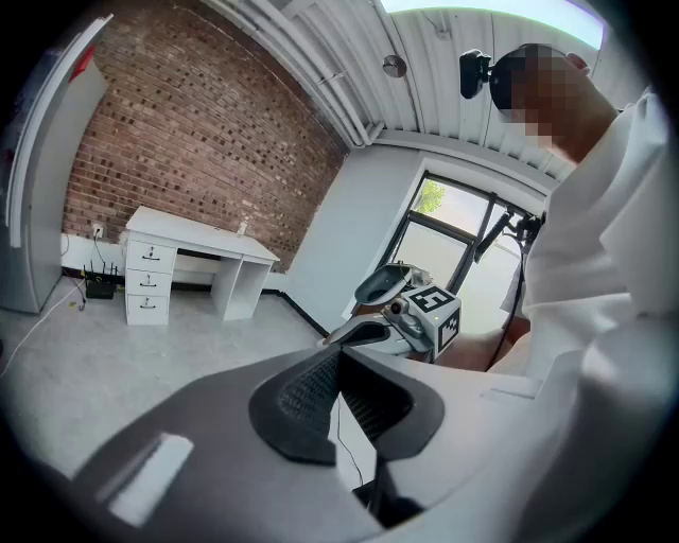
distance camera to the desk at (x=195, y=239): 0.88 m.
pixel (x=439, y=202) to the desk at (x=195, y=239) dist: 2.58 m.
pixel (x=260, y=222) depth estimate: 1.78 m.
